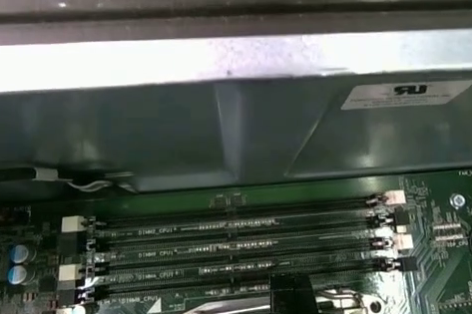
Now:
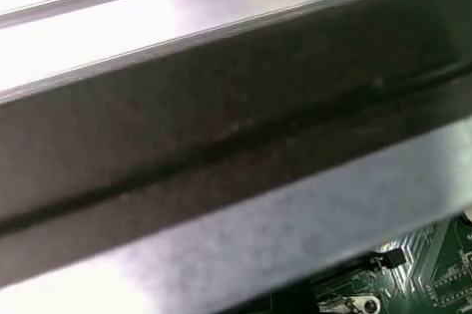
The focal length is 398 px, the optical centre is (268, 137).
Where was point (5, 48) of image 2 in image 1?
hidden
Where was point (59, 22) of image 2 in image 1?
hidden
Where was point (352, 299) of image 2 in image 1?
[360, 295]
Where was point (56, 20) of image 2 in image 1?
hidden
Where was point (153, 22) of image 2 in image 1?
hidden
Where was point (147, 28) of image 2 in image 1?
hidden
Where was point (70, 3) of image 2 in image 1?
out of view
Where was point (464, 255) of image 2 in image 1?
out of view
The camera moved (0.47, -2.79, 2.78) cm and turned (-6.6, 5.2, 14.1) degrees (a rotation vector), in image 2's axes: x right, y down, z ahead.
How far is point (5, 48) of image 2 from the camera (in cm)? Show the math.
Match in image 1: hidden, so can't triangulate
Estimated depth ≈ 19.6 cm
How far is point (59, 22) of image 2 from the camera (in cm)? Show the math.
Match in image 1: hidden, so can't triangulate
Estimated depth ≈ 20.2 cm
